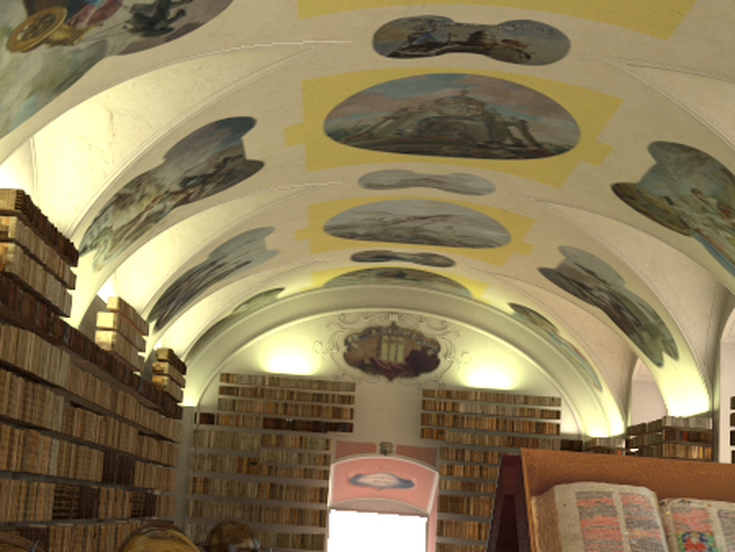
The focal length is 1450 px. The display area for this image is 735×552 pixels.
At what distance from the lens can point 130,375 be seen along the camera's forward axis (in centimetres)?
2530

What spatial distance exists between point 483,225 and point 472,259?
3780 mm

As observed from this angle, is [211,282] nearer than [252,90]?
No

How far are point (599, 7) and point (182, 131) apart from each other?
599 centimetres

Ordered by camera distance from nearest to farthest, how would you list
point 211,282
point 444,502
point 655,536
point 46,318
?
point 655,536 → point 46,318 → point 211,282 → point 444,502

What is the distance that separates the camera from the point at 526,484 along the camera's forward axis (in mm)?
6178

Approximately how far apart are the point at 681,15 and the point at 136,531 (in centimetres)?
810

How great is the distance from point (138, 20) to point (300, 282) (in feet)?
69.4

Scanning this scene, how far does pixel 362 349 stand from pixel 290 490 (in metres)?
4.06

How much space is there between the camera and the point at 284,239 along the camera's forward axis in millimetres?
29738

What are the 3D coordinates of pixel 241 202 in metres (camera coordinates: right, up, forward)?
(-2.27, 1.32, 25.95)

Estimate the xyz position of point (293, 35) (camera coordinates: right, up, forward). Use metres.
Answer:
(-0.88, 2.88, 17.22)

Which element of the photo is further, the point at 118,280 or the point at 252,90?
the point at 118,280

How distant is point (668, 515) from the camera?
6.09 m

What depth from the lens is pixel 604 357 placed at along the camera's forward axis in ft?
115

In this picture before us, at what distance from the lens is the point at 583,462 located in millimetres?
6320

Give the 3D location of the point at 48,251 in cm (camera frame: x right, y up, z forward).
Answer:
(-384, 29, 1723)

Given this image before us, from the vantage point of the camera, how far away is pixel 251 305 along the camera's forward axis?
36344mm

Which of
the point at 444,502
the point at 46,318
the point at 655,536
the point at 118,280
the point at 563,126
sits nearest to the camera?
the point at 655,536

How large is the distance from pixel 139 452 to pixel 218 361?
9854mm

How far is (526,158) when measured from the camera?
76.3 ft

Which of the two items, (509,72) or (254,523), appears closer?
(509,72)

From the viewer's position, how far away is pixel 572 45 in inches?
699
